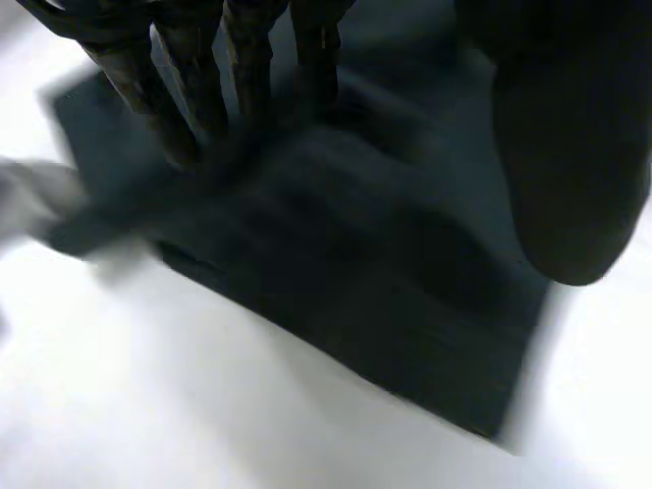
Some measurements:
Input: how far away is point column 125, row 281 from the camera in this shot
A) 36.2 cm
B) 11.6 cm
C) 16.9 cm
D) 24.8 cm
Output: D) 24.8 cm
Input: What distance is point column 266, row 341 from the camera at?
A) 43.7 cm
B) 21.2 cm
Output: B) 21.2 cm
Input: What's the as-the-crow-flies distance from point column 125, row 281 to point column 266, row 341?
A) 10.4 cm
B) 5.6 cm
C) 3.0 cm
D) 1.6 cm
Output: A) 10.4 cm
